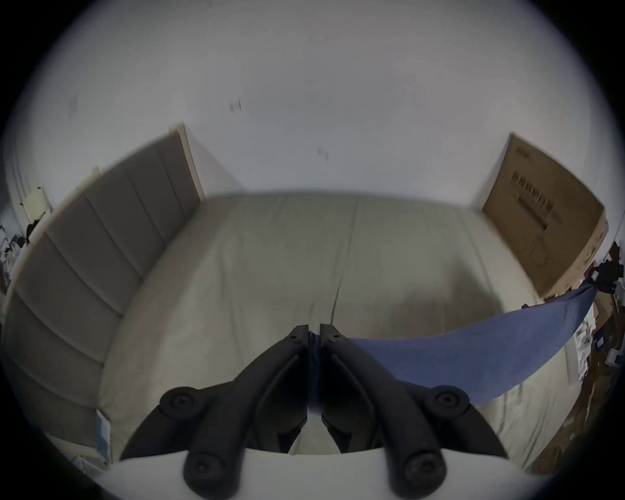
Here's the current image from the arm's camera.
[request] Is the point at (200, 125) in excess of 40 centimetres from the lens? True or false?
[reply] true
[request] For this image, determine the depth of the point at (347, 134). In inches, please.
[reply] about 24 inches
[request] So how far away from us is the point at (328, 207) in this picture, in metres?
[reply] about 0.66 metres
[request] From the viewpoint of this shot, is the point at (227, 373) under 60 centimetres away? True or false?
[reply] true
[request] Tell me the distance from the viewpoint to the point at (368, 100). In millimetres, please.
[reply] about 495 millimetres
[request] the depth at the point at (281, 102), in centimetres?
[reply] about 52 centimetres
